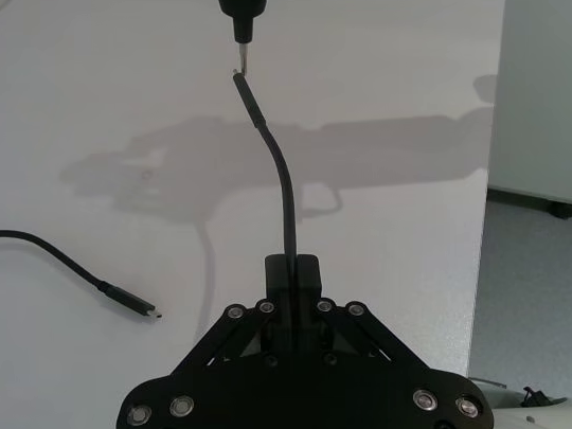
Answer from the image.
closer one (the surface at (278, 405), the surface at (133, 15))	The surface at (278, 405).
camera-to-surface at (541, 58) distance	127.3 cm.
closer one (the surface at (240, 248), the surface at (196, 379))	The surface at (196, 379).
